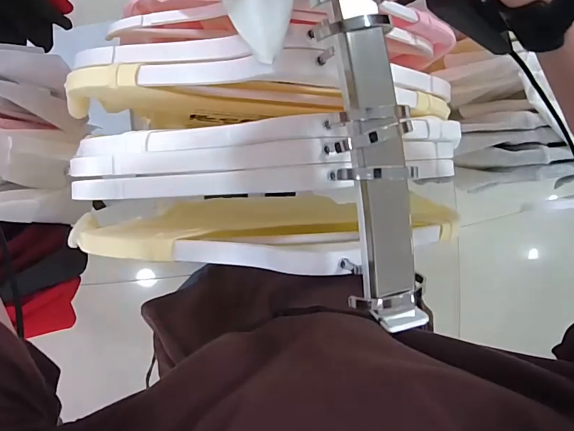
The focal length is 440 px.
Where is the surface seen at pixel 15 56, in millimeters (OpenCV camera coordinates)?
(-338, -192, 446)

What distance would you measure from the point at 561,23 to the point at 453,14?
76 millimetres

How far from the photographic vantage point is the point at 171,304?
604 millimetres

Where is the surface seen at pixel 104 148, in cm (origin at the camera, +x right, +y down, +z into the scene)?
(-17.8, -6.3, 40.1)

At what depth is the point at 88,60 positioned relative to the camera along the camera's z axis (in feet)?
1.319

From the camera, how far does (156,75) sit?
37.0 cm

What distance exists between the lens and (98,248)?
16.23 inches

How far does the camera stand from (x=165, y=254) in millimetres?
389

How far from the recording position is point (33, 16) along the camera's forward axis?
65.9cm

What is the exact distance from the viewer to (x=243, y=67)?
1.111ft

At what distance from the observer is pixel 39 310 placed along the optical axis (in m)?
0.549

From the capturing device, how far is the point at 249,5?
0.244m

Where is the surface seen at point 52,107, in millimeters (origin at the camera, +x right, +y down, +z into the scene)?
(-326, -145, 538)
